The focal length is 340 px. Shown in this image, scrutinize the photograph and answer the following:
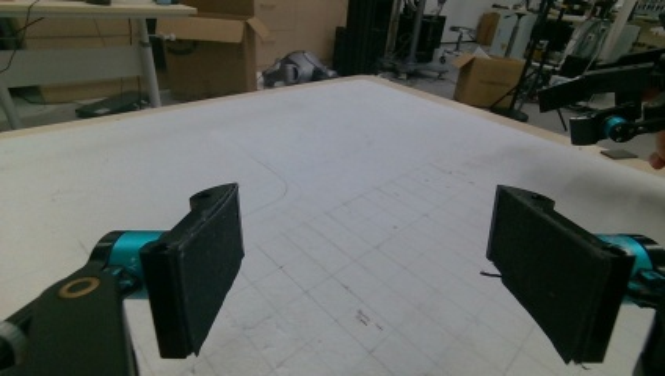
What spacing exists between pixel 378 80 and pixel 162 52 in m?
1.986

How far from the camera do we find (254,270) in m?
0.200

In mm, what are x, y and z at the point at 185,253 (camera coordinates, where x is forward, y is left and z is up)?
(67, 29, -13)

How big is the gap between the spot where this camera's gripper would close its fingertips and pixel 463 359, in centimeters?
10.4

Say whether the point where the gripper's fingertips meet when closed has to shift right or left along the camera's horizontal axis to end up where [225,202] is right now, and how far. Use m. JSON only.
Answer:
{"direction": "left", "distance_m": 0.038}

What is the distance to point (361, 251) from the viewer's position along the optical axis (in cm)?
22.1

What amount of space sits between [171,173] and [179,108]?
6.27 inches

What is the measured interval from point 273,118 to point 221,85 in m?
2.026

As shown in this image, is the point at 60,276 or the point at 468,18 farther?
the point at 468,18

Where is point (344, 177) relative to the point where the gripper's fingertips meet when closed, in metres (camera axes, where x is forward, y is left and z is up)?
(0.187, 0.000, 0.016)

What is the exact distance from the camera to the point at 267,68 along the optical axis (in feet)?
9.297

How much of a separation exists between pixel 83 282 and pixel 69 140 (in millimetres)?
332

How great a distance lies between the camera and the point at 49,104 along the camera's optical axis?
6.397 feet

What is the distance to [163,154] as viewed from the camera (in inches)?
12.17

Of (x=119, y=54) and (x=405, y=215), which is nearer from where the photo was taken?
(x=405, y=215)

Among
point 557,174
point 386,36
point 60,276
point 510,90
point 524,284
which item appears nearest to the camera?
point 524,284

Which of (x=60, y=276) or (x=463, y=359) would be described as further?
(x=60, y=276)

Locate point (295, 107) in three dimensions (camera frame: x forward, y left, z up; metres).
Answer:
(0.447, 0.049, 0.106)

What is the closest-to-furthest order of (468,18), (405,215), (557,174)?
(405,215), (557,174), (468,18)

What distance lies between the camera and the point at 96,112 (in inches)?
73.76

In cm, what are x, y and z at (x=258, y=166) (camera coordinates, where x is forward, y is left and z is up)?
(30.3, 6.7, 1.9)

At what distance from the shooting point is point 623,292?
0.205ft

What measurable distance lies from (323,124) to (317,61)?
236.6cm

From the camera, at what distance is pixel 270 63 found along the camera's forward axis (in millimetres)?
2857

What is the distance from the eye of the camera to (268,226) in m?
0.234

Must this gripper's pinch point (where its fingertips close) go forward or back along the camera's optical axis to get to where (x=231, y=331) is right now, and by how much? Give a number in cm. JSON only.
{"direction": "forward", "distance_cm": 5.1}

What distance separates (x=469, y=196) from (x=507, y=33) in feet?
13.354
